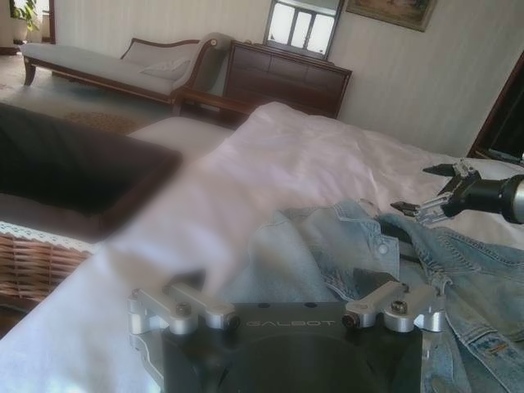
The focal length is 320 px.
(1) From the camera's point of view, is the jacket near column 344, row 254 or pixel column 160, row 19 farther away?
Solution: pixel column 160, row 19
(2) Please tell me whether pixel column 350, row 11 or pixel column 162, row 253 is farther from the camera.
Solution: pixel column 350, row 11
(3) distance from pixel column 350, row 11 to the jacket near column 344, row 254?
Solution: approx. 317.6cm
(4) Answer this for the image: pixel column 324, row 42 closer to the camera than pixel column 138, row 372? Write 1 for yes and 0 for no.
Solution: 0
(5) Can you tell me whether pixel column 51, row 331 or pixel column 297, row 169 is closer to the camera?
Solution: pixel column 51, row 331
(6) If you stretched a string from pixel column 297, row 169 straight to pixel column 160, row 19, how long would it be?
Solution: approx. 309.1cm
